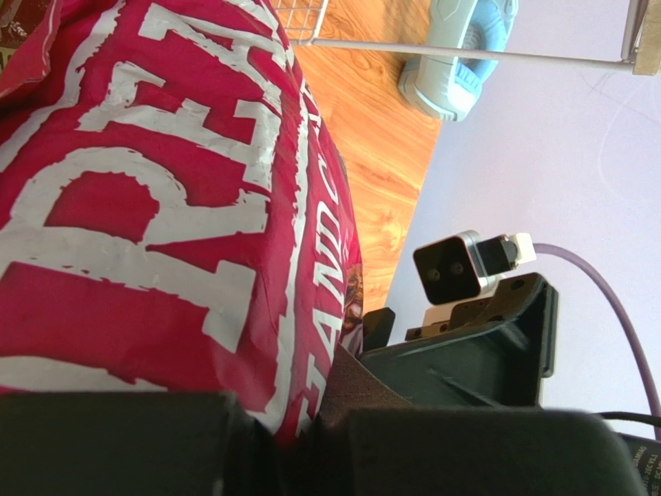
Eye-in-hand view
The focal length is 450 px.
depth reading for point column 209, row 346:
6.6cm.
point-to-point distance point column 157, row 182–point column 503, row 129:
78.8cm.
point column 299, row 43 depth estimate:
38.2cm.
